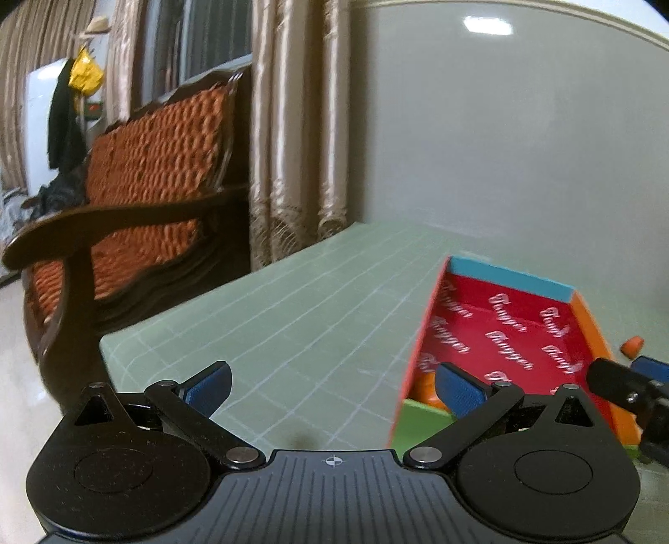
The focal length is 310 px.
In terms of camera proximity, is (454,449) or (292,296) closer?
(454,449)

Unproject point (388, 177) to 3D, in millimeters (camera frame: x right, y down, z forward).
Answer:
(119, -241, 646)

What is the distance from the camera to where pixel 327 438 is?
19.0 cm

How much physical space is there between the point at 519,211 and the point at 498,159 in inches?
4.15

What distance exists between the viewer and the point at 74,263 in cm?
41.6

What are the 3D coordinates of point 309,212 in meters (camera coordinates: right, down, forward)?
(-0.054, -0.166, 0.673)

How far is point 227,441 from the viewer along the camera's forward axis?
65mm

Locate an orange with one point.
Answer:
[425,387]

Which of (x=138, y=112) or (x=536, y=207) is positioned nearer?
(x=536, y=207)

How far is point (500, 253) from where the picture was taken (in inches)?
21.91

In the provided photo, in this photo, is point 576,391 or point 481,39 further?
point 481,39

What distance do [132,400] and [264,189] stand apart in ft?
1.972

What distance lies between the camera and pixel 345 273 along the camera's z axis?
0.426 metres

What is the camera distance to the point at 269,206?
639mm

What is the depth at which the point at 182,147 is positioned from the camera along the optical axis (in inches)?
29.54

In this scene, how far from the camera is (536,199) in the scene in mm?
478

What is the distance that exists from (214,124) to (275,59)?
0.830 feet

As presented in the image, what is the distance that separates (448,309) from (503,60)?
49.5cm
